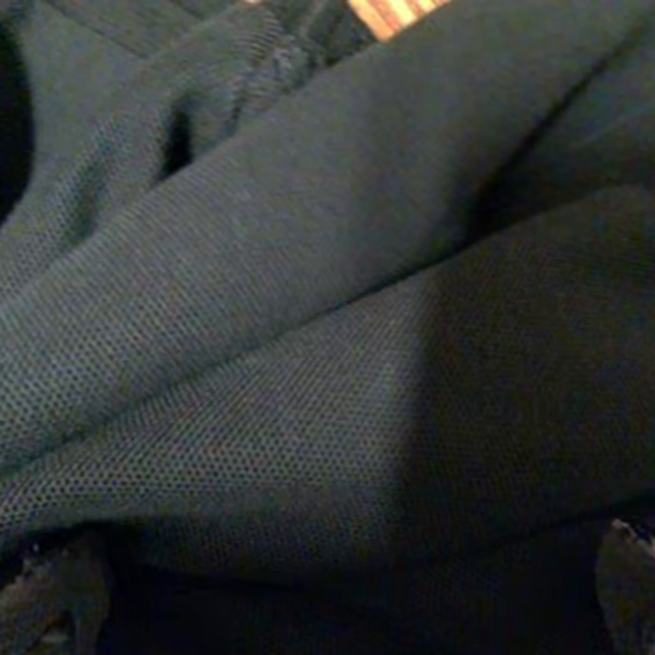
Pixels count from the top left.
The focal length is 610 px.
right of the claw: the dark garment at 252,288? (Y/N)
N.
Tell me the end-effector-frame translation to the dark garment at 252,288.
Left: 0.015 m; up: 0.039 m; forward: 0.015 m.
